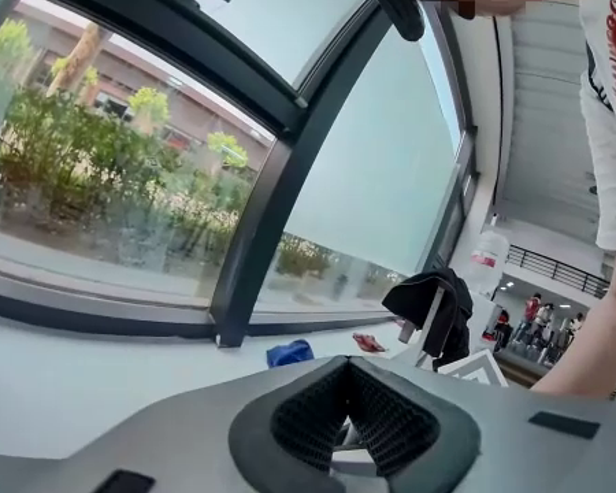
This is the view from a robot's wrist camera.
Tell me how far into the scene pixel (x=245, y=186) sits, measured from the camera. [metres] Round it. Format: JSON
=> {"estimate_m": 0.59}
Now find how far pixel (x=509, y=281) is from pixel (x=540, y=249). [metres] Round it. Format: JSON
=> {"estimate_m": 1.64}
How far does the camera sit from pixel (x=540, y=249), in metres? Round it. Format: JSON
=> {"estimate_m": 4.46}
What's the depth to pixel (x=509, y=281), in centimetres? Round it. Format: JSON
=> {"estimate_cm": 509}
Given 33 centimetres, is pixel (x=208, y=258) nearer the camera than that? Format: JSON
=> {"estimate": false}
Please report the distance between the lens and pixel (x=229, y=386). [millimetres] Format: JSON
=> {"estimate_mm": 69}
